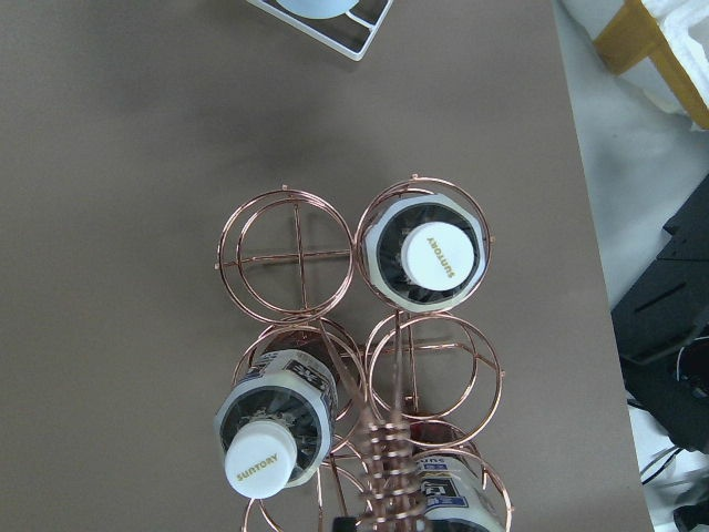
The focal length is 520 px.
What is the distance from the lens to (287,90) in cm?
42.7

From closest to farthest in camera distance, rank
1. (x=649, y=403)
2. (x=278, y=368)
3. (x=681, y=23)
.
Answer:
(x=278, y=368)
(x=681, y=23)
(x=649, y=403)

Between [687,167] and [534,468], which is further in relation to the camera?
[687,167]

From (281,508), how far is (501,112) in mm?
374

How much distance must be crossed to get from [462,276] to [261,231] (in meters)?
0.223

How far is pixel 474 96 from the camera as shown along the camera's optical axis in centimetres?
42.6

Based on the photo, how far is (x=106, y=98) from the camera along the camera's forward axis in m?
0.428

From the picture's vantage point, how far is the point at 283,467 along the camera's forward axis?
242mm

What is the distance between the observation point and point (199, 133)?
42.8 centimetres

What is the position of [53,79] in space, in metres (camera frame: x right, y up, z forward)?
(-0.251, 0.158, 0.428)

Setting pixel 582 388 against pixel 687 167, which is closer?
pixel 582 388

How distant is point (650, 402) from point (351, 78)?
0.388m

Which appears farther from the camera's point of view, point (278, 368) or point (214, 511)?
point (214, 511)

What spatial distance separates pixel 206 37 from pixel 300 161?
0.129m

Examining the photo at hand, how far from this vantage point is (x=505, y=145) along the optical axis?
0.425 meters

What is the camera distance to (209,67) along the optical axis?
42.7 centimetres

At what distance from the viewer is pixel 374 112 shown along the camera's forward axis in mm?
426

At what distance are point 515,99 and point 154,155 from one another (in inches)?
11.92

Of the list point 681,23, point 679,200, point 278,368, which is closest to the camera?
point 278,368

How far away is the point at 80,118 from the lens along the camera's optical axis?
42.9 centimetres

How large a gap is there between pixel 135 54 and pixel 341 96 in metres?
0.175

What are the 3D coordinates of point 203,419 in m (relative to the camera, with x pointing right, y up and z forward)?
(-0.126, -0.125, 0.430)

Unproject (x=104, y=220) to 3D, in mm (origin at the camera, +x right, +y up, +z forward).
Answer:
(-209, 41, 430)
